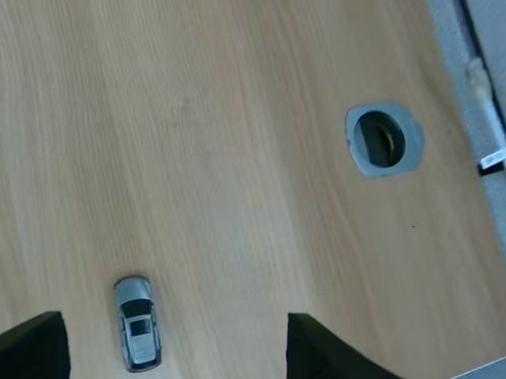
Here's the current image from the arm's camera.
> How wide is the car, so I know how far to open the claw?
0.026 metres
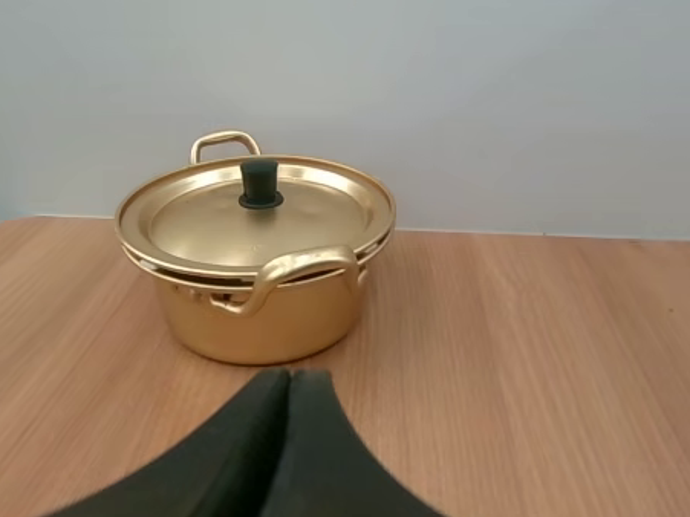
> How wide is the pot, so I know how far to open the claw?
0.157 metres
